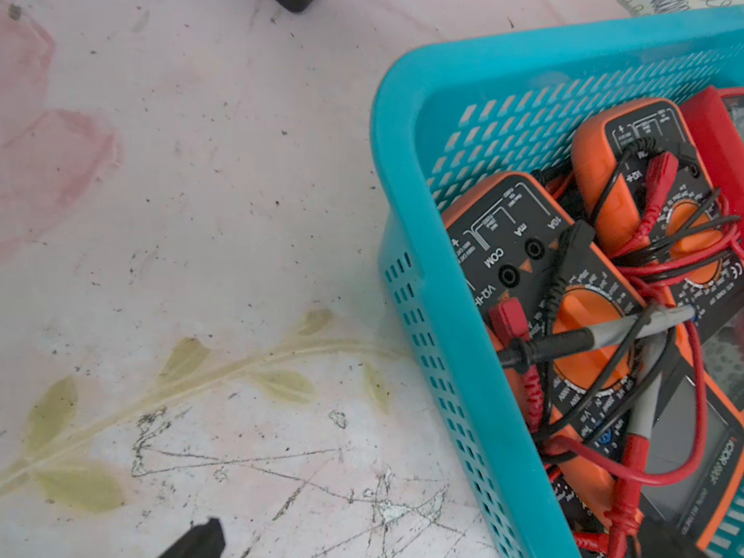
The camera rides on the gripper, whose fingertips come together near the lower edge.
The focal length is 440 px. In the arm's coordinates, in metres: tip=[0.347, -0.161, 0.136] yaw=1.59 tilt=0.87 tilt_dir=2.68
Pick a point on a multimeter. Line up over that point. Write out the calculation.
Multimeter: pixel (739, 349)
Where the gripper would land: (305, 490)
Offset right in the picture: about 0.219 m
Offset up in the picture: about 0.064 m
Picture right, in the arm's axes = (cos(yaw), sin(yaw)) = (cos(1.59), sin(1.59)) = (-0.019, 1.000)
Picture up, in the arm's axes = (-sin(yaw), cos(yaw)) = (-1.000, -0.019)
Move = offset right * picture right + offset up * picture up = 0.219 * (-0.019, 1.000) + 0.064 * (-1.000, -0.019) = (-0.068, 0.218) m
Target = tip + move = (0.347, -0.161) + (-0.068, 0.218) = (0.279, 0.057) m
Length of the move = sqrt((-0.068)^2 + 0.218^2) = 0.228 m
Lined up before moving (within 0.02 m)? 0.228 >= 0.02, so no
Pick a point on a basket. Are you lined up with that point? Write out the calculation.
Basket: pixel (480, 107)
Where the gripper would land: (305, 490)
Offset right in the picture: about 0.032 m
Offset up in the picture: about 0.131 m
Picture right, in the arm's axes = (cos(yaw), sin(yaw)) = (cos(1.59), sin(1.59)) = (-0.019, 1.000)
Picture up, in the arm's axes = (-sin(yaw), cos(yaw)) = (-1.000, -0.019)
Move = offset right * picture right + offset up * picture up = 0.032 * (-0.019, 1.000) + 0.131 * (-1.000, -0.019) = (-0.132, 0.030) m
Target = tip + move = (0.347, -0.161) + (-0.132, 0.030) = (0.215, -0.131) m
Length of the move = sqrt((-0.132)^2 + 0.030^2) = 0.135 m
Lined up (within 0.02 m)? 0.135 >= 0.02, so no
